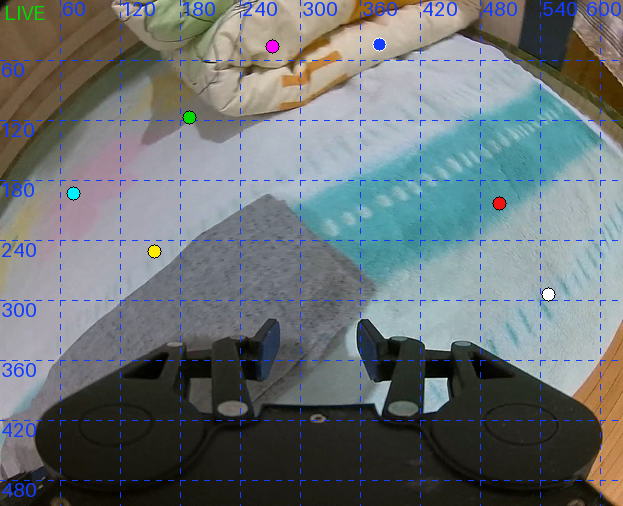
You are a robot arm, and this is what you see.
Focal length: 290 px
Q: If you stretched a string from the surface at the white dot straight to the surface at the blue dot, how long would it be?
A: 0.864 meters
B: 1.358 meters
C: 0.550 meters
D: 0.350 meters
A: D
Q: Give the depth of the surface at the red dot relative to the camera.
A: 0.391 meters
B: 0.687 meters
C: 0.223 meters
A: C
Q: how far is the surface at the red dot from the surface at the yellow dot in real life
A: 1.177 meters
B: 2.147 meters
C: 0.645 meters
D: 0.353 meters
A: D
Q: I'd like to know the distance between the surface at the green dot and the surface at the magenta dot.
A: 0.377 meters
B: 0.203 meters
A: B
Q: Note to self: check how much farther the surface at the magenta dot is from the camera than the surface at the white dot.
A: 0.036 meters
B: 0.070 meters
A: B
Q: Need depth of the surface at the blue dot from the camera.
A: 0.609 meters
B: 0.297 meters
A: B
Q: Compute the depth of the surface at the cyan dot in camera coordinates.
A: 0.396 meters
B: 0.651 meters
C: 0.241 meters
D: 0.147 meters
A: A
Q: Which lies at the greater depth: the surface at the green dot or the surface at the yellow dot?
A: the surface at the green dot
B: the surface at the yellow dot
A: A
